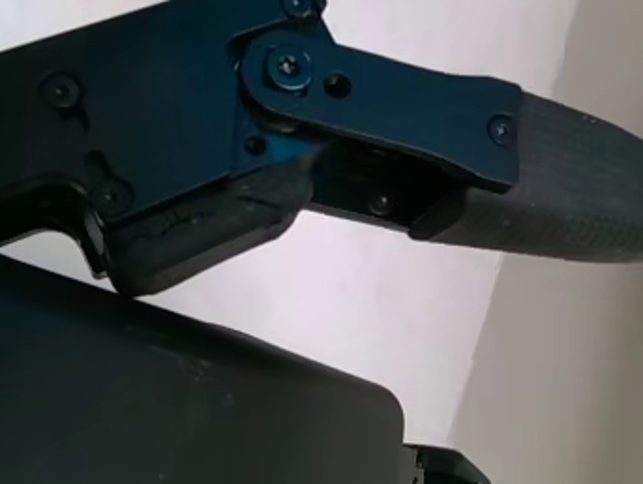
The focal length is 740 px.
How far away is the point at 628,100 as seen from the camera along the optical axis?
0.93m

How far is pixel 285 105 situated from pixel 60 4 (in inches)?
7.49

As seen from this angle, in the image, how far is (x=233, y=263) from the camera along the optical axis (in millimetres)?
350

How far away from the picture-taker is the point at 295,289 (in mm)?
405

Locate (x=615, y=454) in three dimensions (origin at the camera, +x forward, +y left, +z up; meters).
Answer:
(0.730, -0.292, -0.211)

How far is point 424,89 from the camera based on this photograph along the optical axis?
0.304ft

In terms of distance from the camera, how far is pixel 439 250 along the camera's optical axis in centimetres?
59.6

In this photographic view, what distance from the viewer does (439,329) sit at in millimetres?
620

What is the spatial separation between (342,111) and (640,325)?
793 millimetres

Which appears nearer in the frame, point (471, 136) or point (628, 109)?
point (471, 136)

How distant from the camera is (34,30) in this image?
0.24 metres

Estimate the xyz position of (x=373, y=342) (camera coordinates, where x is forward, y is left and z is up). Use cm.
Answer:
(50.9, -3.6, -6.8)

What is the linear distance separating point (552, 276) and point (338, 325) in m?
0.45

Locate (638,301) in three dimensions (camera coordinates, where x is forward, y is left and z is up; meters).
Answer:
(0.808, -0.351, -0.065)

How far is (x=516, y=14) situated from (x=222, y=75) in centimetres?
66.5

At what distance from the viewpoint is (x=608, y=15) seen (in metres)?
1.01

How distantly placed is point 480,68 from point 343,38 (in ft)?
0.81

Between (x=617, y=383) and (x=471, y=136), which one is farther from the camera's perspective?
(x=617, y=383)

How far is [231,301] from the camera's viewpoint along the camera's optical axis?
35.6 cm

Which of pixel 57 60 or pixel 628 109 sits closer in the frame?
pixel 57 60

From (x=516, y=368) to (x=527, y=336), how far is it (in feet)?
0.13
